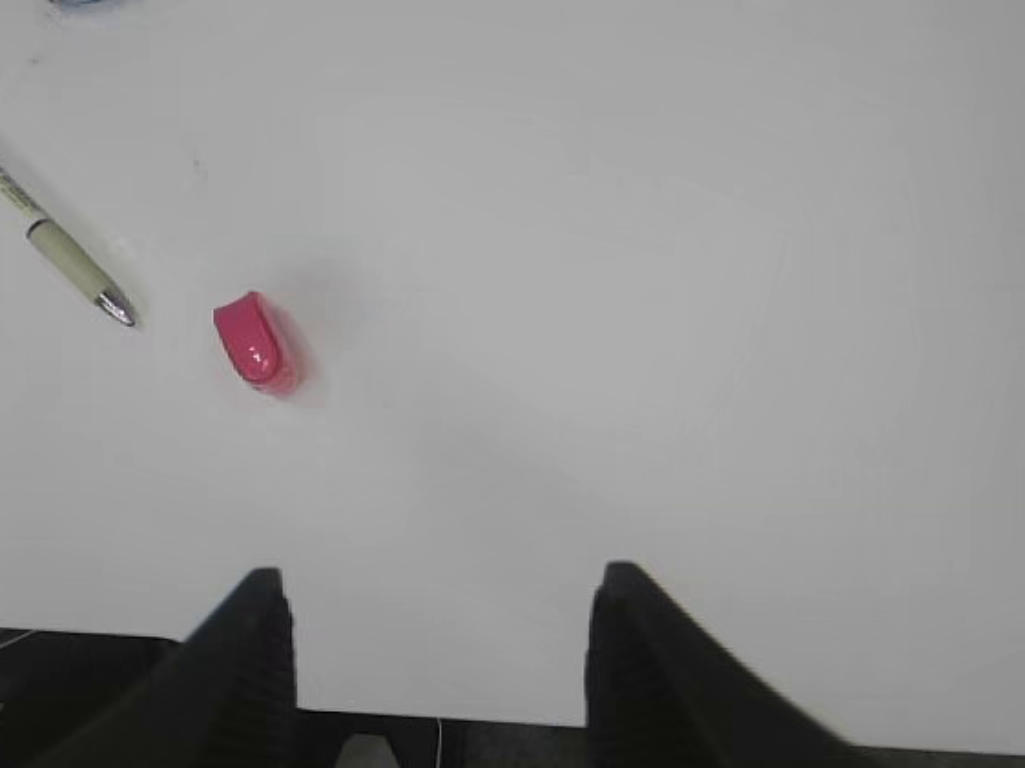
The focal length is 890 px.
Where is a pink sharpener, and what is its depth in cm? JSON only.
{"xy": [261, 354], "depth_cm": 32.8}
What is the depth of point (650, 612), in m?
0.101
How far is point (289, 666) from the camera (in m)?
0.114
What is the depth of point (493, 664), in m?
0.353
